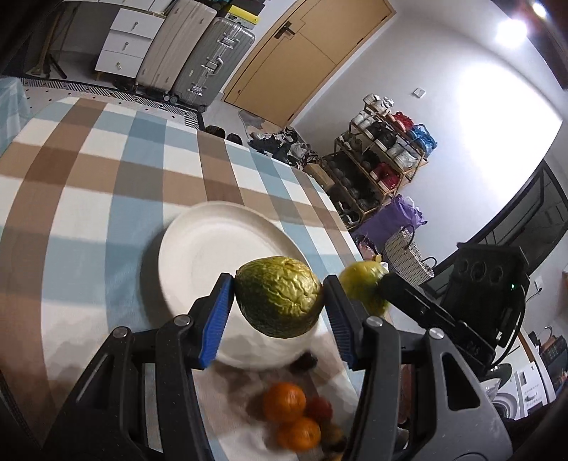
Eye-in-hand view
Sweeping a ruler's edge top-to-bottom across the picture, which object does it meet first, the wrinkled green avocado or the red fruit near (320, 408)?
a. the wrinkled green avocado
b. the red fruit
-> a
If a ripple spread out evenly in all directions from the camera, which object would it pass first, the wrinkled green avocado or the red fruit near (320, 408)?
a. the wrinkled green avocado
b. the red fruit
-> a
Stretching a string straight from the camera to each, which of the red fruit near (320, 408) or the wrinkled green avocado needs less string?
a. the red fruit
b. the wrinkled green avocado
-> b
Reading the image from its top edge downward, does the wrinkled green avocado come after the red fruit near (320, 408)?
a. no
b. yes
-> a
